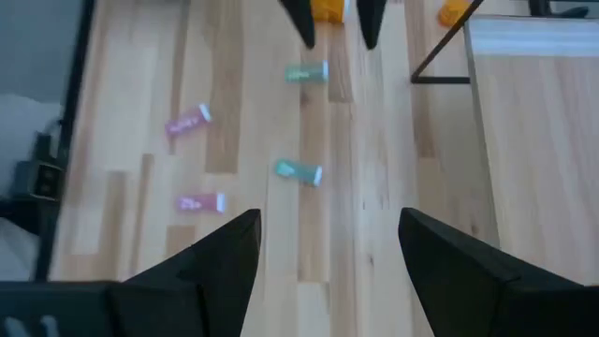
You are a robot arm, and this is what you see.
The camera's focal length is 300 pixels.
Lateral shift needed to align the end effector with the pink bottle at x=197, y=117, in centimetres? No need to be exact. left by 17 centimeters
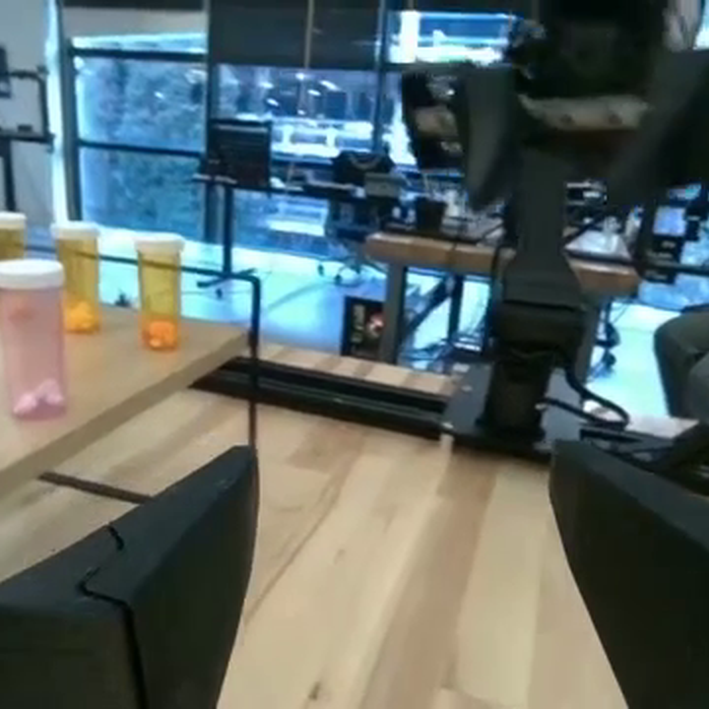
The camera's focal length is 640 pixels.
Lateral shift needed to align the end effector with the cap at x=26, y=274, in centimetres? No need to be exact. left by 14 centimeters
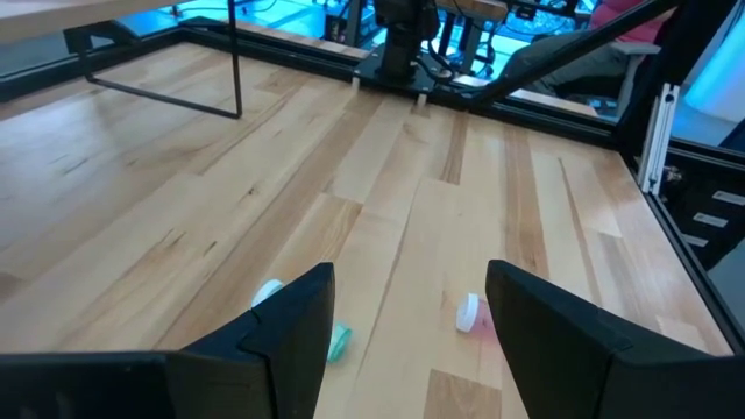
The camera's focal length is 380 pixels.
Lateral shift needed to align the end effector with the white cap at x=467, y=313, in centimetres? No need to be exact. right by 5 centimeters
